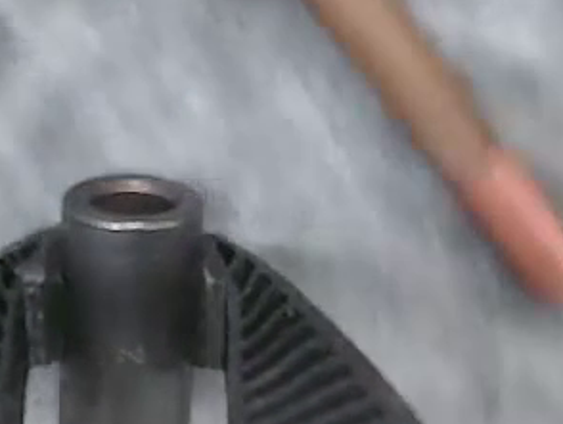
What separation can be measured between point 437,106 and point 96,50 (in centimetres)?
4.2

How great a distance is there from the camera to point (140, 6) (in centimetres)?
10.2

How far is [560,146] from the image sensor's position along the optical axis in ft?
0.391

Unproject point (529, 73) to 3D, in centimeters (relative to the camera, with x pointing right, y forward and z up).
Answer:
(3.2, 11.5, 1.8)

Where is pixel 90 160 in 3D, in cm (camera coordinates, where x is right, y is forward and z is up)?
(-2.4, 10.7, 0.6)

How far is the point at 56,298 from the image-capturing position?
109 millimetres

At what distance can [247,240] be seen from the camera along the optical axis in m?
0.115

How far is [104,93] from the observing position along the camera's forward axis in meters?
0.105

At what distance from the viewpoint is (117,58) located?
0.104m

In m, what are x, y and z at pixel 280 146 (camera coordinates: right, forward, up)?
(0.000, 0.112, 0.008)

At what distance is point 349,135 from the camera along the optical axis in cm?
11.3

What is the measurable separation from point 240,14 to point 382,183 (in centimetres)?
3.0

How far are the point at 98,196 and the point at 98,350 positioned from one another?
0.019 metres

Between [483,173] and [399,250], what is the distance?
0.052ft

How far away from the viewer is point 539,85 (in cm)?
11.6

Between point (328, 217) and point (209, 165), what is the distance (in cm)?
1.8

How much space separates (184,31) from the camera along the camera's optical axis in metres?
0.104

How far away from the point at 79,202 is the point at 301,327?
31 mm
